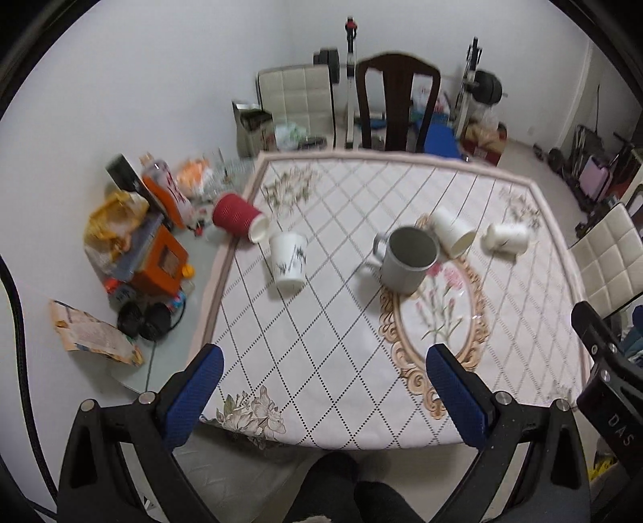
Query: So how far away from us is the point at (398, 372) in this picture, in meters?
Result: 0.368
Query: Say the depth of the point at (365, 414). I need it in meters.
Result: 0.340
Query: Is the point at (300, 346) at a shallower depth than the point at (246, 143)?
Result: Yes
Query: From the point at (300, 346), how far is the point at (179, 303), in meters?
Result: 0.277
